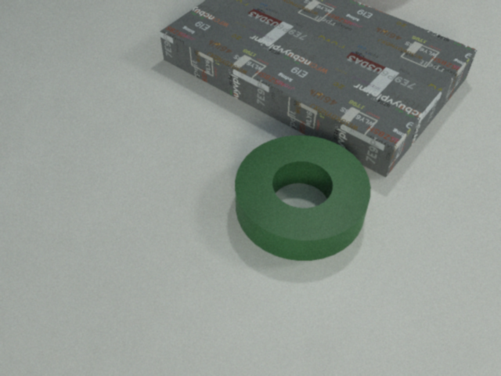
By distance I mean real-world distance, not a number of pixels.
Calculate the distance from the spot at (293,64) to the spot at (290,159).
Approximately 3 inches.
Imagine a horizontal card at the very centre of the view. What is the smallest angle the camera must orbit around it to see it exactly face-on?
Approximately 39°.
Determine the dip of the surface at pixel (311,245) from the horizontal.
Approximately 90°.
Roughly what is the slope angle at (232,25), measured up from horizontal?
Approximately 0°.
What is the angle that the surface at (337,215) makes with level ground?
Approximately 0°.
